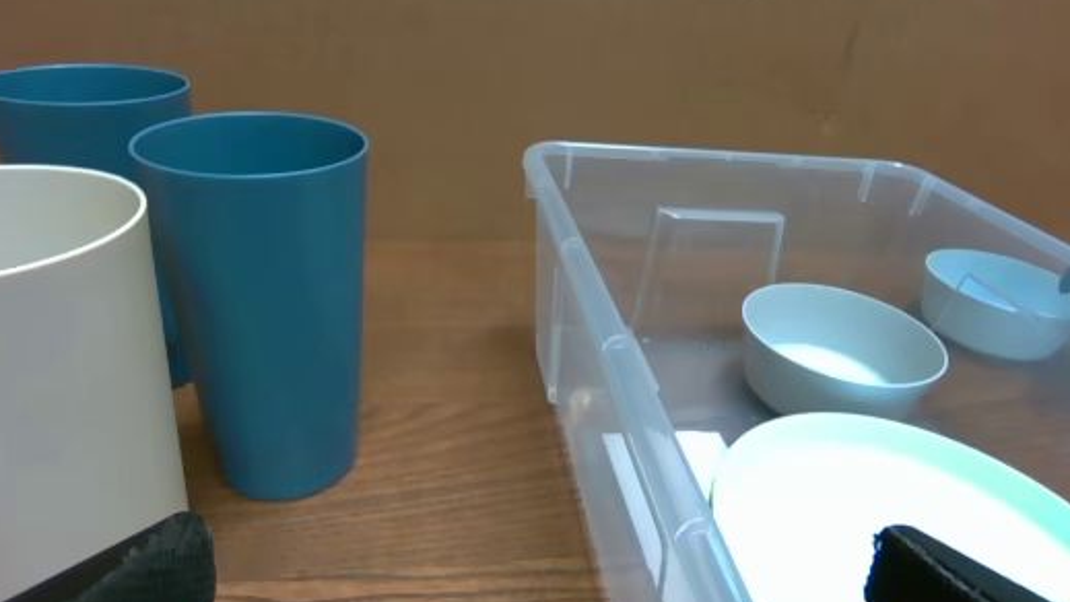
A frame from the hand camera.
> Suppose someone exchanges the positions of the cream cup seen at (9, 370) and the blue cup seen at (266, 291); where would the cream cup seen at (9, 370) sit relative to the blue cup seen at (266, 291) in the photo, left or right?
right
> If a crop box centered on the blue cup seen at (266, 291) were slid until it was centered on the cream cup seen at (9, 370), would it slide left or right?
left
